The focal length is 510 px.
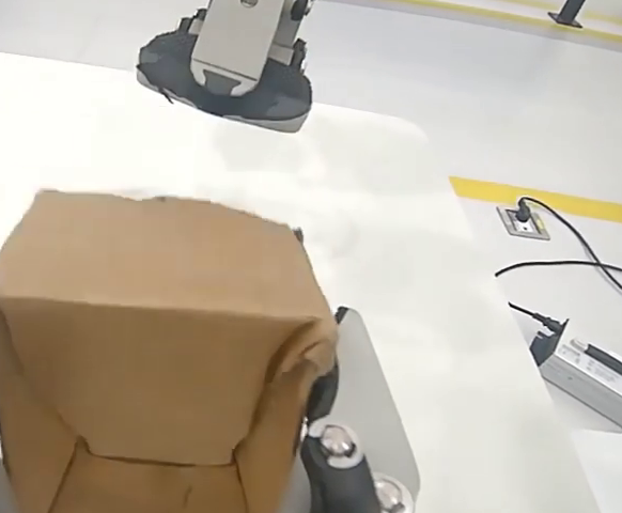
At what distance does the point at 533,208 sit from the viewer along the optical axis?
1.796 m

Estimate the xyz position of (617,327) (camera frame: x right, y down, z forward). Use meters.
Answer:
(0.733, 0.180, 1.482)

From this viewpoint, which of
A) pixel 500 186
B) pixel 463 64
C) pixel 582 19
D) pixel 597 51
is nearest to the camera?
pixel 500 186

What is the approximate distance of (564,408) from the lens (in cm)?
121.6

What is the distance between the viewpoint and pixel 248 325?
0.093 meters

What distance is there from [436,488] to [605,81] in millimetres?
2871

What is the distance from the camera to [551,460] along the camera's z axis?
332mm

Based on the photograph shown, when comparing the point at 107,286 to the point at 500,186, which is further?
the point at 500,186

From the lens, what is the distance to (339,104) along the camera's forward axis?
2.013 meters

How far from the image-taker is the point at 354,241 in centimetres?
42.6

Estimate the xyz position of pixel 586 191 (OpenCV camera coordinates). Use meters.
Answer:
(0.855, -0.198, 1.960)

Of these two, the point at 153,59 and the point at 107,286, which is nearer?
the point at 107,286

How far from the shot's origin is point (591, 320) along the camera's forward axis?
1.472 meters

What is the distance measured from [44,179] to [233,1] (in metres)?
0.268

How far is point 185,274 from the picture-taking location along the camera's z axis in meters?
0.095

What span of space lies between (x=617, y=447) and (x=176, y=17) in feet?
7.207

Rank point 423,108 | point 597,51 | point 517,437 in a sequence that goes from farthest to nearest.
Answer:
point 597,51 > point 423,108 > point 517,437

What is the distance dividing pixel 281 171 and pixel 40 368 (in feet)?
1.285

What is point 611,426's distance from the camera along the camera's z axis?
3.981ft

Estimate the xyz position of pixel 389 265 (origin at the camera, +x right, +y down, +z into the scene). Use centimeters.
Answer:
(5.6, 0.8, 41.6)

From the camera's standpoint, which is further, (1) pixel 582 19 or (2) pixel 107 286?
(1) pixel 582 19

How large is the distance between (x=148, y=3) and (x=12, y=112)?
2.196 metres

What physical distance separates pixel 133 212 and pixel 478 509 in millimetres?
261
